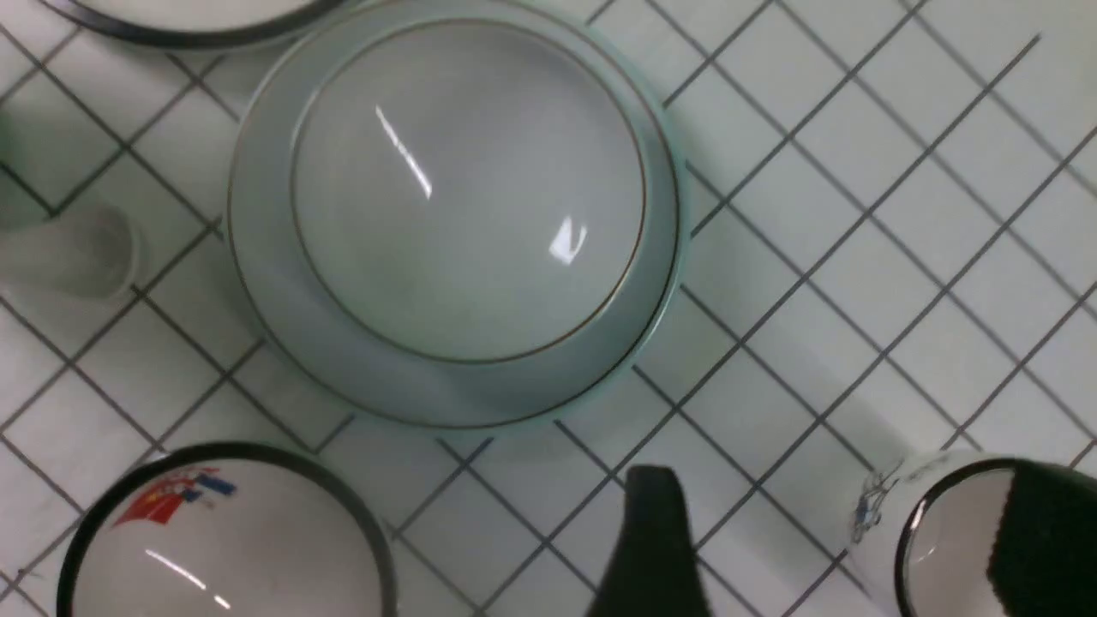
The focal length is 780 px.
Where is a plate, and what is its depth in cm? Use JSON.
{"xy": [360, 378], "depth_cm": 30.6}
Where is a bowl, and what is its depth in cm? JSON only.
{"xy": [467, 188], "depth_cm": 31.5}
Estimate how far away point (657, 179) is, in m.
0.31
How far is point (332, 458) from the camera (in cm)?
32.0
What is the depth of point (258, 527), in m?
0.30
